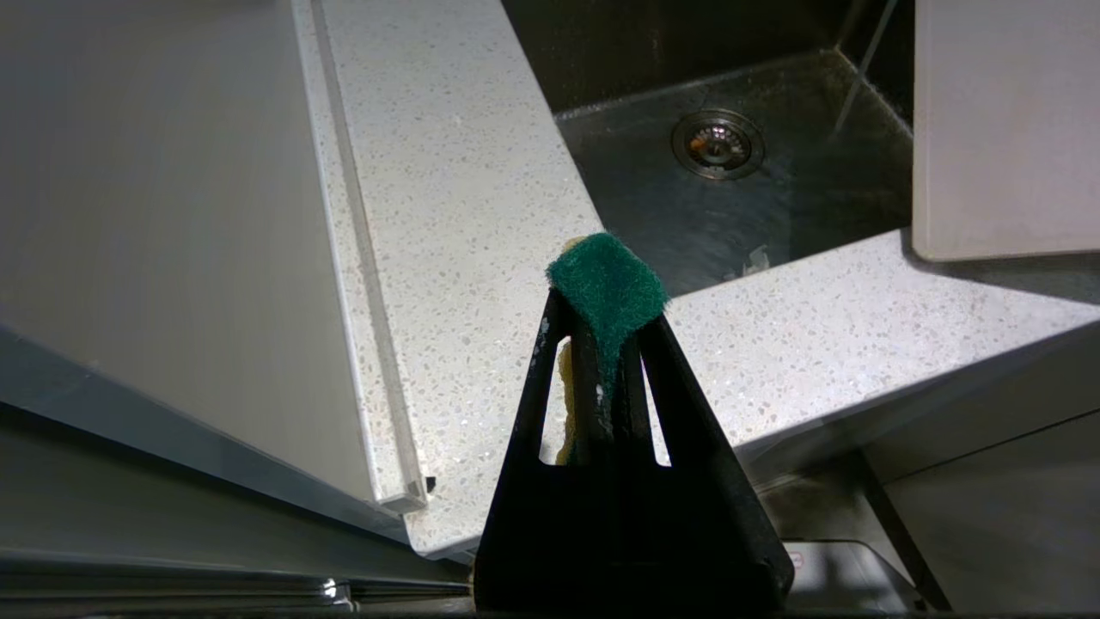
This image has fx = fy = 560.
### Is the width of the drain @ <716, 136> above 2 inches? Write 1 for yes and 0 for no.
1

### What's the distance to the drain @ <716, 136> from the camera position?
Maybe 72.3 centimetres.

